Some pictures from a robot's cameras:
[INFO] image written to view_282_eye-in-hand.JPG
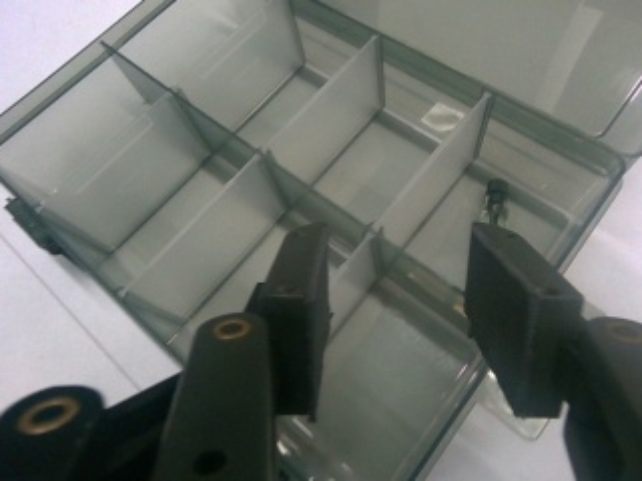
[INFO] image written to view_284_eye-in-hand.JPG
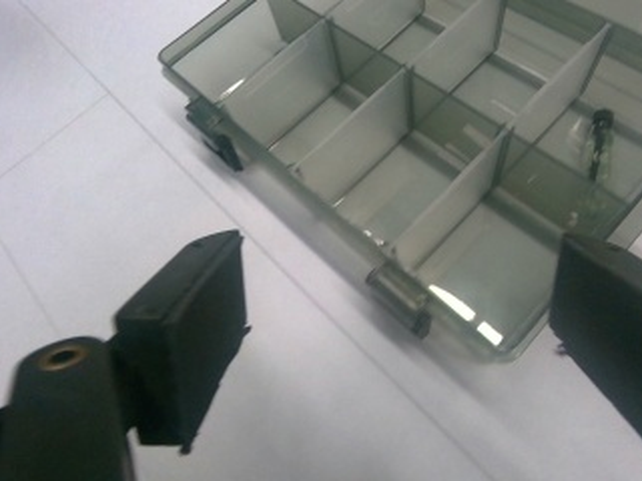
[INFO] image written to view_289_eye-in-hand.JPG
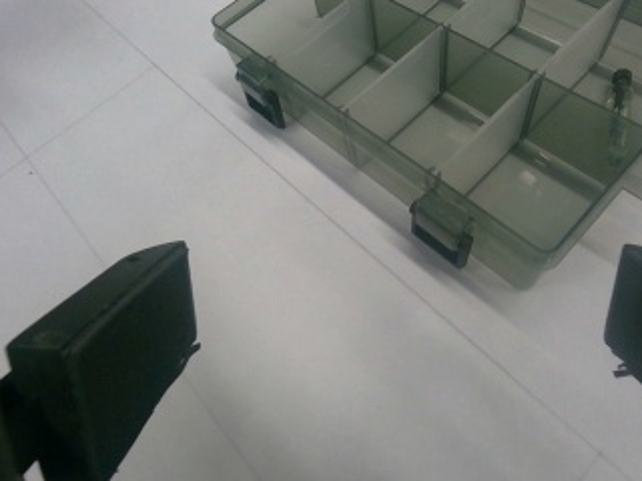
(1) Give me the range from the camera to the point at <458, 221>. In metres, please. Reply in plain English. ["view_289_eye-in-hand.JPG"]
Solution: Around 0.154 metres.
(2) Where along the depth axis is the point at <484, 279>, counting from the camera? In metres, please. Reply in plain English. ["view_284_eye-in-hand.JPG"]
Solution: Estimated at 0.172 metres.
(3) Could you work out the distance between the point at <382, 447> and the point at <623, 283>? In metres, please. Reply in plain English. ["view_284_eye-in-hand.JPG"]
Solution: My estimate is 0.115 metres.
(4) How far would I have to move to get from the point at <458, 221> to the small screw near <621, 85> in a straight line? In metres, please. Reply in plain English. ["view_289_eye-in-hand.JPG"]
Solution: It comes to 0.116 metres.
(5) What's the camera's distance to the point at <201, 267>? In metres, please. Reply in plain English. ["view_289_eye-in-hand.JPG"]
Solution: Roughly 0.209 metres from the viewpoint.
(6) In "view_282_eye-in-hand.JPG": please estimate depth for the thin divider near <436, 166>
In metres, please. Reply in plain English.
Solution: Estimated at 0.144 metres.
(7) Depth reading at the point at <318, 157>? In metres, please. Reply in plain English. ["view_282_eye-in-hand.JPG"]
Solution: Close to 0.176 metres.
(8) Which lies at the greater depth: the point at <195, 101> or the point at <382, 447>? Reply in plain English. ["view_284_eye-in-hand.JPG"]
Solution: It's the point at <195, 101>.
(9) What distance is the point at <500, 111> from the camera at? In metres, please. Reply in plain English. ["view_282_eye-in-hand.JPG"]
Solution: It's 0.145 metres away.
